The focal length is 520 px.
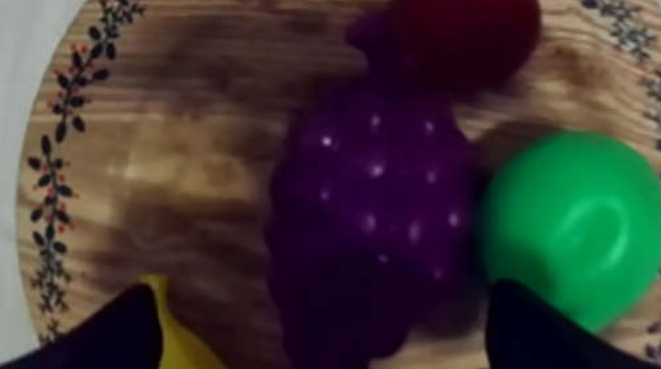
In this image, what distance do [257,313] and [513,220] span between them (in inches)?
4.18

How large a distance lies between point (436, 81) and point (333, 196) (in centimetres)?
5.5

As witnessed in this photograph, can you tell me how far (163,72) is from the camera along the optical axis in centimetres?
19.6

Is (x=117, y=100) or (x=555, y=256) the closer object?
(x=555, y=256)

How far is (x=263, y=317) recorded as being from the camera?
197mm

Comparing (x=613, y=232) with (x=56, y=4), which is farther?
(x=56, y=4)

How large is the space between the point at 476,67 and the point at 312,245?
2.96 inches

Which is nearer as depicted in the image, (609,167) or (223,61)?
(609,167)

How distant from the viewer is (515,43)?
0.150 m

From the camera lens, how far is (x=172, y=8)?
19.2 cm

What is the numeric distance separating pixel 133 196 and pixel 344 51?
0.334 feet

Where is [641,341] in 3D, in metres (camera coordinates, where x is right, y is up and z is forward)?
(0.126, -0.064, 0.177)

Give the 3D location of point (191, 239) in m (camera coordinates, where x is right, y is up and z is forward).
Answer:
(-0.055, -0.022, 0.200)

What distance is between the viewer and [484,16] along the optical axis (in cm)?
14.6

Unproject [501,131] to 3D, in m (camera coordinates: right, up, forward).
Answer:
(0.064, 0.020, 0.187)

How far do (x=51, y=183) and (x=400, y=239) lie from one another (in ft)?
0.504

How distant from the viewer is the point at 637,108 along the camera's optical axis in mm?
175

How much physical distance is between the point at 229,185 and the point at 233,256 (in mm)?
27

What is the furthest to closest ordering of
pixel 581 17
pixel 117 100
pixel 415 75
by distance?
pixel 117 100
pixel 581 17
pixel 415 75

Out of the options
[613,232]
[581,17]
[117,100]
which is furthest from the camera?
[117,100]

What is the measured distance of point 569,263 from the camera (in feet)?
0.433

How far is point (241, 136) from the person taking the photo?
0.197 meters

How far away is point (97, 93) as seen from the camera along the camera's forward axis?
199 millimetres
